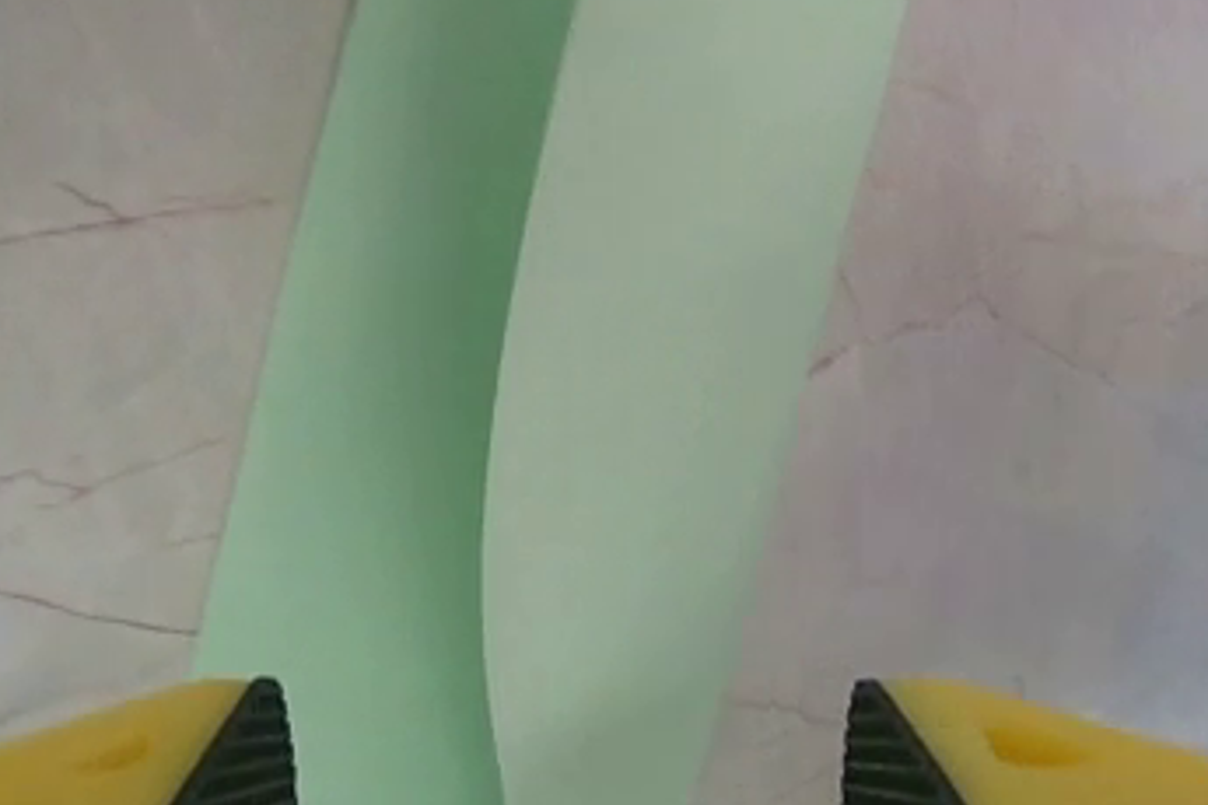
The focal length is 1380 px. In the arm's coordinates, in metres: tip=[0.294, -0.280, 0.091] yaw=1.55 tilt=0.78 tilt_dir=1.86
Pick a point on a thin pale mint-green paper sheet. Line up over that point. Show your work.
Thin pale mint-green paper sheet: pixel (554, 295)
Spot straight below the gripper: (90, 448)
Gap right in the picture ≈ 0.065 m
Gap up in the picture ≈ 0.004 m
Picture right, in the arm's axes = (cos(yaw), sin(yaw)) = (cos(1.55), sin(1.55)) = (0.021, 1.000)
Picture up, in the arm's axes = (-sin(yaw), cos(yaw)) = (-1.000, 0.021)
Move = gap right × picture right + gap up × picture up = 0.065 × (0.021, 1.000) + 0.004 × (-1.000, 0.021) = (-0.003, 0.065) m
New position = tip + move = (0.294, -0.280) + (-0.003, 0.065) = (0.291, -0.215) m
Distance to move = √((-0.003)² + 0.065²) = 0.065 m
Already lined up (within 0.02 m)? 0.065 ≥ 0.02, so no
